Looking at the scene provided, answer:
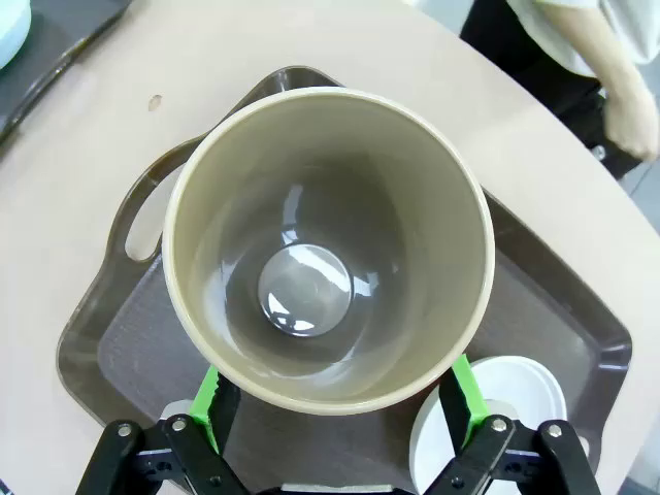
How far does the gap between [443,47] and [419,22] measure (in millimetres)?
37

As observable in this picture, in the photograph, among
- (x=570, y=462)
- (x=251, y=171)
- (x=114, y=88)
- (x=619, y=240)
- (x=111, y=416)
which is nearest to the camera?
(x=570, y=462)

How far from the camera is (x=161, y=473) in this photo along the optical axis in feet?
0.278

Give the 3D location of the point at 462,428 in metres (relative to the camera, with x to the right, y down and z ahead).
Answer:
(0.040, 0.053, 0.101)

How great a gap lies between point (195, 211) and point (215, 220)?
1.7 centimetres

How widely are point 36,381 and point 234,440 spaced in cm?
16.5

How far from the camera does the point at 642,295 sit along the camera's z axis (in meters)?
0.290

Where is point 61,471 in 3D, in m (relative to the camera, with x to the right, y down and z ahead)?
(-0.212, 0.172, 0.202)

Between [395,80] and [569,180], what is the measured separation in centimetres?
18.6

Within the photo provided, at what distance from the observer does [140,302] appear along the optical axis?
23.3 cm

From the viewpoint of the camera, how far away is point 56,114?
25.0cm

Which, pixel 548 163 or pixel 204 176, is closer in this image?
pixel 204 176

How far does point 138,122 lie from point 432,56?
261 millimetres

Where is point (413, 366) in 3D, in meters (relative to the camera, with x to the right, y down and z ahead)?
(0.022, 0.030, 0.095)

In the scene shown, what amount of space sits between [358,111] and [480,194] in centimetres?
4.0

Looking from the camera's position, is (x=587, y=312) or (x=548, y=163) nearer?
(x=587, y=312)

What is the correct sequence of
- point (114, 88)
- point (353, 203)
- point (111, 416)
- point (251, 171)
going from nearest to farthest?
point (251, 171)
point (353, 203)
point (111, 416)
point (114, 88)

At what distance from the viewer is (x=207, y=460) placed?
7.8 centimetres

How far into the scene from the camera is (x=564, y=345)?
26.6cm

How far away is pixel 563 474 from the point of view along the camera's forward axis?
6.8 centimetres

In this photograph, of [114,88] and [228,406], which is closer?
[228,406]

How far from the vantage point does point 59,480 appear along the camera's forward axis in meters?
0.200

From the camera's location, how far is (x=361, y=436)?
23.5cm
